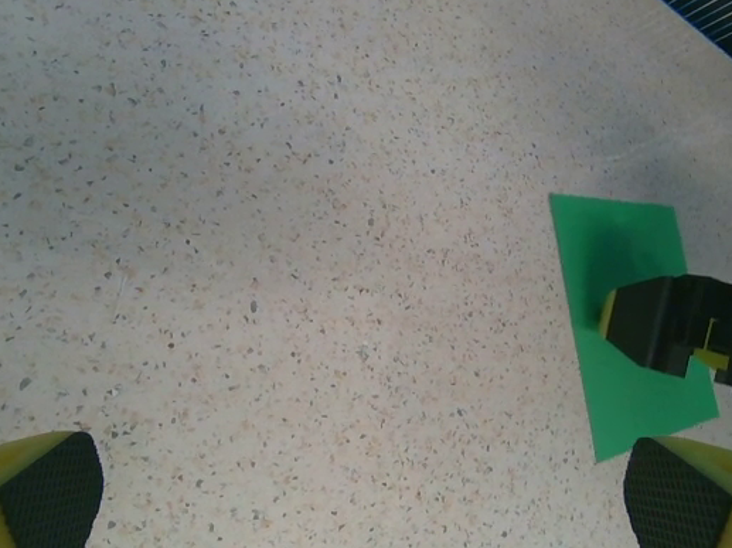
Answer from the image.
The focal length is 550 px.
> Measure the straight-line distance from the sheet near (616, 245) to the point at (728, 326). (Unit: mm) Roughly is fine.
123
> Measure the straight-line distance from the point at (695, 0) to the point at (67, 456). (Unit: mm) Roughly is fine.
779
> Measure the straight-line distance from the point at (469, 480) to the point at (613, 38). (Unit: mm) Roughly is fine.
431
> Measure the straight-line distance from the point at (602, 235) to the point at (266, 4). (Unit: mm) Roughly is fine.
303
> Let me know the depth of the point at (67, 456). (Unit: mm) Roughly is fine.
83
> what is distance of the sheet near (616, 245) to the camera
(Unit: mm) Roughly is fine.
445
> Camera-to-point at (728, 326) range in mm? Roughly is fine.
336
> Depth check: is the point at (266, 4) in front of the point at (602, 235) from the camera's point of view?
Yes
